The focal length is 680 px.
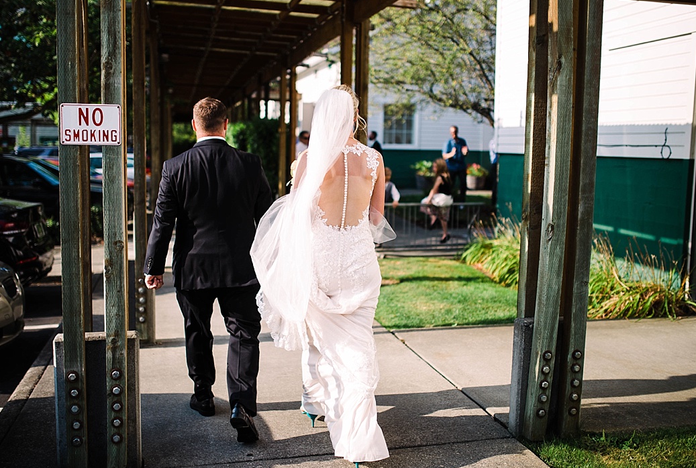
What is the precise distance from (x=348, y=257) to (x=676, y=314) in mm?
4691

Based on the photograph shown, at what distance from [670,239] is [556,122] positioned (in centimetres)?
464

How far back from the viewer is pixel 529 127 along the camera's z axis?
4097 mm

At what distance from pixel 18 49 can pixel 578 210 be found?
9.62 m

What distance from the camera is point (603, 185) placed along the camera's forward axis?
28.9 ft

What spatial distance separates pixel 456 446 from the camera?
3860 mm

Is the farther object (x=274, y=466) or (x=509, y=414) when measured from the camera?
(x=509, y=414)

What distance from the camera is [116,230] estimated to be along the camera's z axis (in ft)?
11.0

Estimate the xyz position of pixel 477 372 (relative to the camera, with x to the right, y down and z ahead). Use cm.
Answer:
(98, 105, 515)

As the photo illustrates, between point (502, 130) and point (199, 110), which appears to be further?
point (502, 130)

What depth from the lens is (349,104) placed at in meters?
3.68

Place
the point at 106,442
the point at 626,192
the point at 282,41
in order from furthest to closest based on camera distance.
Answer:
the point at 282,41, the point at 626,192, the point at 106,442

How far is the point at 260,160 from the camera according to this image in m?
4.08

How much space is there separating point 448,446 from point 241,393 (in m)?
1.22

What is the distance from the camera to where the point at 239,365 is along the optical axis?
400cm

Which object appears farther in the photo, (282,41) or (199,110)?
(282,41)

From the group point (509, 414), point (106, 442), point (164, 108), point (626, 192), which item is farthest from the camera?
point (164, 108)

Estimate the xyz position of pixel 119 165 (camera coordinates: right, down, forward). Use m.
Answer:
(-1.13, -0.34, 3.32)

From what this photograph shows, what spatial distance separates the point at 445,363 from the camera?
5.35 m

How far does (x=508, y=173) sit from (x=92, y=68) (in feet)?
24.8

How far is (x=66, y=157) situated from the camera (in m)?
3.28

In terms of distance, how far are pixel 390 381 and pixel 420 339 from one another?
3.75 ft

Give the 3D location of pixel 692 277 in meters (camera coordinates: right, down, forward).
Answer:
(3.68, 0.46, 7.28)
